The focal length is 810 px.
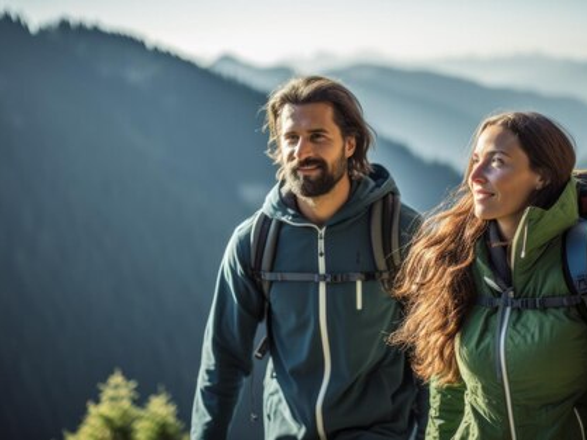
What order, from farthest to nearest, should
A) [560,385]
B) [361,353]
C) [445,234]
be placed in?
[361,353], [445,234], [560,385]

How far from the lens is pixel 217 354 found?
4.32 m

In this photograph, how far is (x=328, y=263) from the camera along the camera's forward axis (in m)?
4.12

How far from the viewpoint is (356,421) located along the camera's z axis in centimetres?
397

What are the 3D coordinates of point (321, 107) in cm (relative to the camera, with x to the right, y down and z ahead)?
(15, -59, 429)

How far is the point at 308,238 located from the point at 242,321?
551 mm

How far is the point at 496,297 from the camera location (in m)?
2.87

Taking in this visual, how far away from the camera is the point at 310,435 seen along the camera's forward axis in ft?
13.0

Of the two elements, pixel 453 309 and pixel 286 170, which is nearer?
pixel 453 309

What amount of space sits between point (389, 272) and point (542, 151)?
145 cm

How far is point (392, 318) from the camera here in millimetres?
4125

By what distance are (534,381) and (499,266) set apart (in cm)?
45

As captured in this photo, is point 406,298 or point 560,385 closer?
point 560,385

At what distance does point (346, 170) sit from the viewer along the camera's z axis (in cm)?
444

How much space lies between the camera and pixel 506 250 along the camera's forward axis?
2.92 meters

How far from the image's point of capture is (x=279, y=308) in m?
4.13

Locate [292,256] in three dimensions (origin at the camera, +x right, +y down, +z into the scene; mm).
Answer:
(-7, 188, 4181)

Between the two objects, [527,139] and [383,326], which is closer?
[527,139]

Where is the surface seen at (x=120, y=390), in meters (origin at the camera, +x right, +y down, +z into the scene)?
(-4.50, 4.44, 21.53)

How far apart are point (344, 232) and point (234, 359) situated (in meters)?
0.90

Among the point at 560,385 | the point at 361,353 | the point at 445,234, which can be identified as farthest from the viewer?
the point at 361,353

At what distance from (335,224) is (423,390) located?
1.00m

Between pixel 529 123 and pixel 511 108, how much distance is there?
0.24 metres
